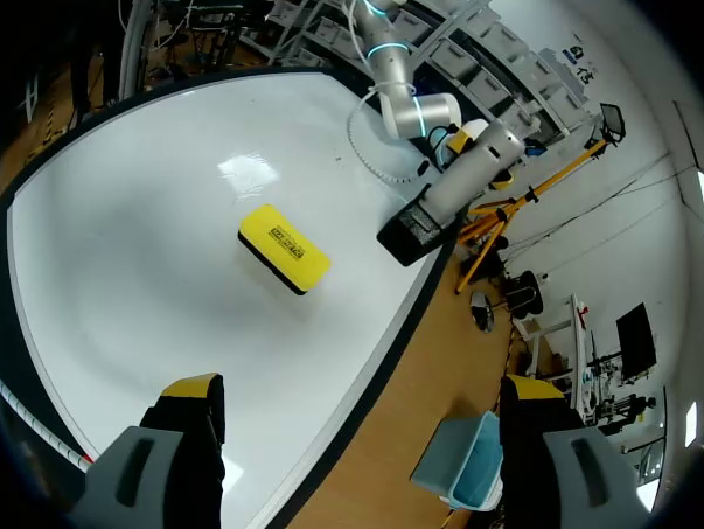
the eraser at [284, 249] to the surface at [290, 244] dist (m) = 0.010
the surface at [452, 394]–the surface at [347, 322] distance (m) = 1.424
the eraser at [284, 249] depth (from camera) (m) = 0.261
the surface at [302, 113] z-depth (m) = 0.438
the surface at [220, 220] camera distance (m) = 0.262
